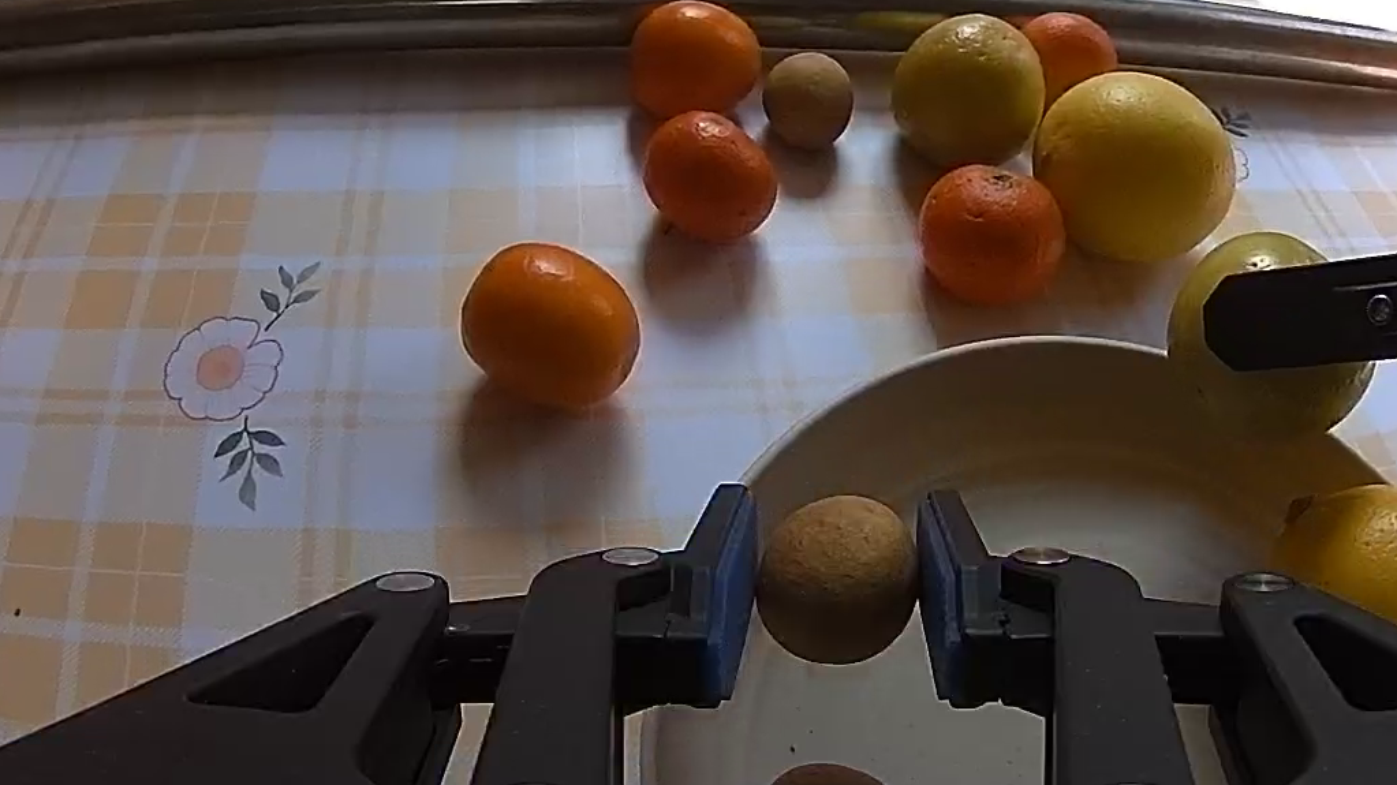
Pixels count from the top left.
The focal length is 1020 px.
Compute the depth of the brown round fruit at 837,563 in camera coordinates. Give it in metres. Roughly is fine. Maybe 0.14 m.
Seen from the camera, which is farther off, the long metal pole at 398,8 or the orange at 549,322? That would be the long metal pole.
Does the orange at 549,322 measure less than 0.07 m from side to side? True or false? True.
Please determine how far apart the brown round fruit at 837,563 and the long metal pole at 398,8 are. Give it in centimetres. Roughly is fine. My estimate is 23 cm.
